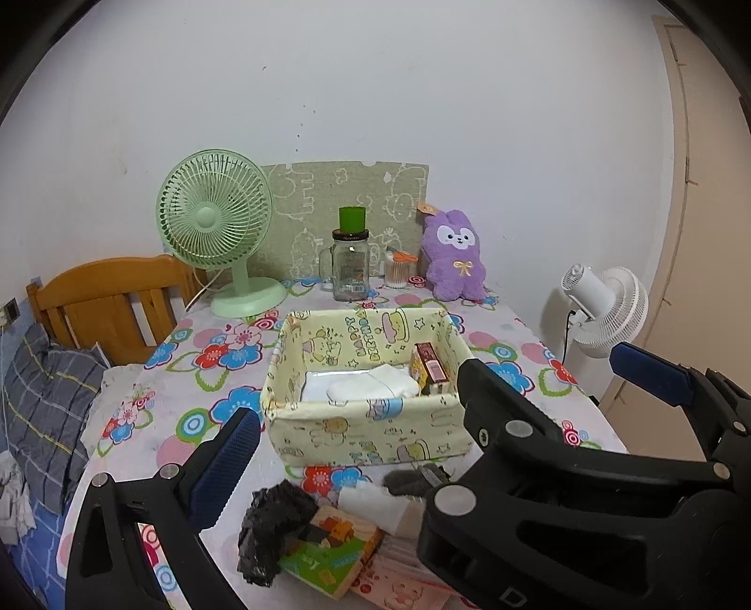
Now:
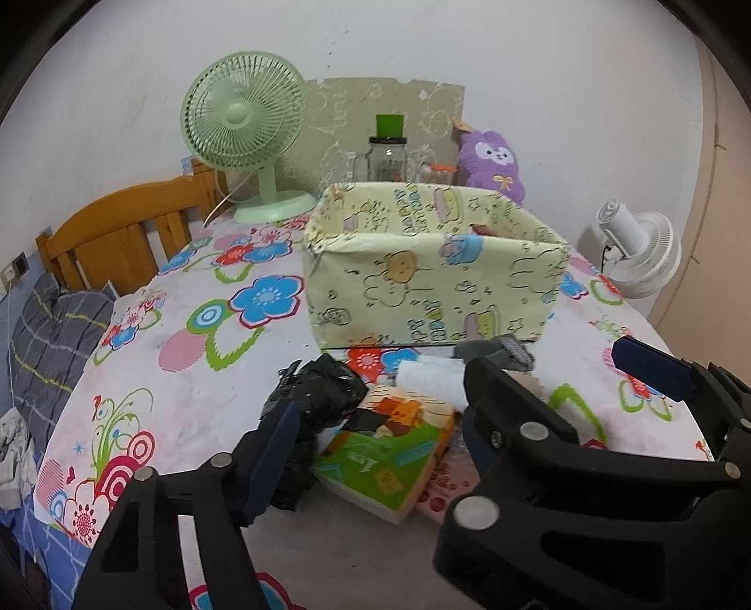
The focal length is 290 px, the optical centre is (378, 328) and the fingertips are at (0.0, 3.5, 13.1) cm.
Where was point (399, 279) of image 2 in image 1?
[337, 431]
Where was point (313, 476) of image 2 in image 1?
[280, 567]
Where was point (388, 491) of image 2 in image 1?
[327, 583]
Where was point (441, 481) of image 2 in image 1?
[369, 573]
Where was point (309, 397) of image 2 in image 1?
[273, 519]
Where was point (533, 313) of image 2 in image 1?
[459, 438]
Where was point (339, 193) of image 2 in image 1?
[296, 323]
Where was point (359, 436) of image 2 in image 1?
[309, 545]
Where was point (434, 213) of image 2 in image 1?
[382, 335]
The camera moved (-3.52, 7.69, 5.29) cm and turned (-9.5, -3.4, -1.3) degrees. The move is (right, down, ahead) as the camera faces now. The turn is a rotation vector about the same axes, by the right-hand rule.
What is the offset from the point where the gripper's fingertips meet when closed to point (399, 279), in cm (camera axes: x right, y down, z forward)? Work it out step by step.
Match in image 1: (337, 431)
Lens distortion: too large to triangulate
Depth ≈ 18.4 cm
Right of the camera = (x - centre x) × depth / focal length = (399 - 378) × 18.4 / 290 = 1.3 cm
Down from the camera = (y - centre y) × depth / focal length = (279 - 328) × 18.4 / 290 = -3.1 cm
From the fingertips = (right, down, depth) - fingertips = (1.3, -3.1, 18.4) - (0.0, 3.5, 13.1) = (1.3, -6.6, 5.3) cm
Would the fingertips close on that exact spot? no
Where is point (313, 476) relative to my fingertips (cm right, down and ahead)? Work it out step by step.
Match in image 1: (280, 567)
Lens distortion: too large to triangulate
Depth ≈ 13.7 cm
Right of the camera ≈ -3.5 cm
Down from the camera ≈ 7.9 cm
From the fingertips = (right, down, depth) - fingertips = (-3.5, 7.9, 13.7) - (0.0, 3.5, 13.1) = (-3.5, 4.4, 0.6) cm
Would the fingertips close on that exact spot? no
